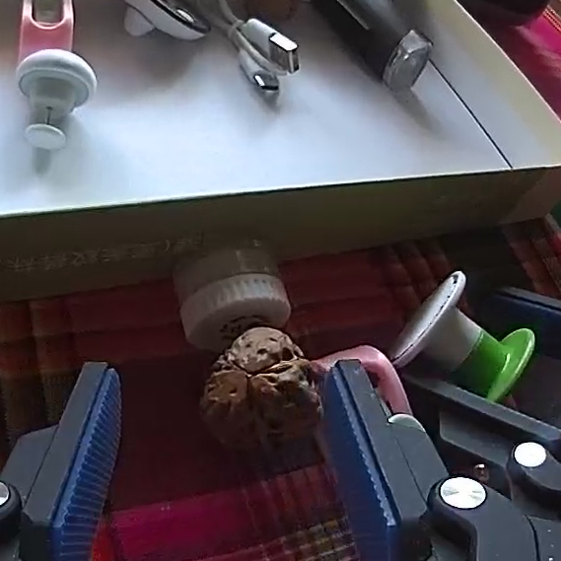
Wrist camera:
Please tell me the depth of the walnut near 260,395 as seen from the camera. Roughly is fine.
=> Approximately 12 centimeters.
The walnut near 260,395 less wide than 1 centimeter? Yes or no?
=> No.
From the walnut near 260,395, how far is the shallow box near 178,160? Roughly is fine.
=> Approximately 9 centimeters.
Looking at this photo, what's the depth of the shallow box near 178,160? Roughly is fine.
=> Approximately 19 centimeters.
